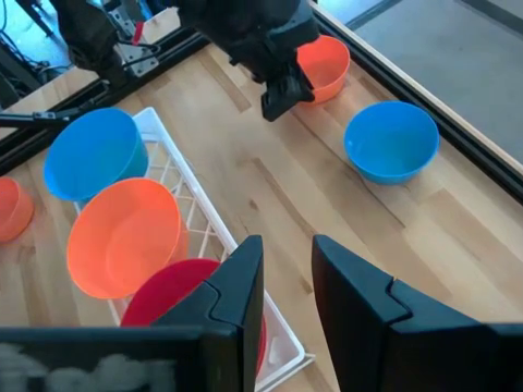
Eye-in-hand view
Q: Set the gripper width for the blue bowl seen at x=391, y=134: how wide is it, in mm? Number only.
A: 113
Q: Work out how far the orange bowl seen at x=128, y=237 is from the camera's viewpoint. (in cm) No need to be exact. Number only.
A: 37
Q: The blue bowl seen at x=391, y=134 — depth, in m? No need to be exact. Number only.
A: 0.51
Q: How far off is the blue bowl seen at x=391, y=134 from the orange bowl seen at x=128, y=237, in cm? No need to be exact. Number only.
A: 38
